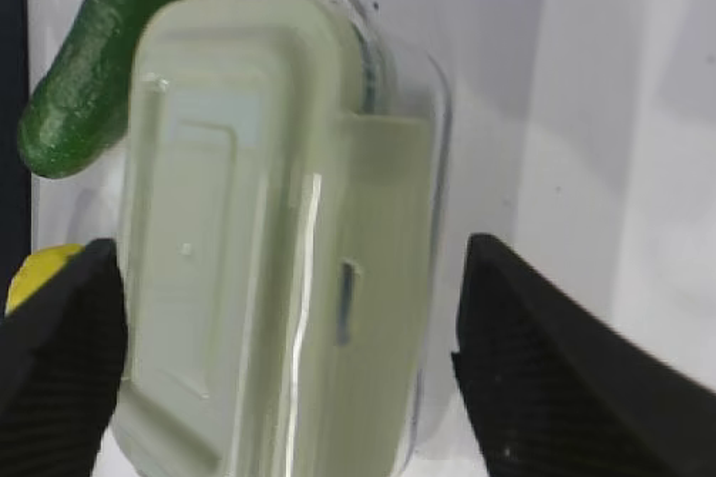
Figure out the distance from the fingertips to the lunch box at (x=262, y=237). 46 mm
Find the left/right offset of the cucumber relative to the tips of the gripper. 67 mm left
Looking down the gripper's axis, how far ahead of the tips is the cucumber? 181 mm
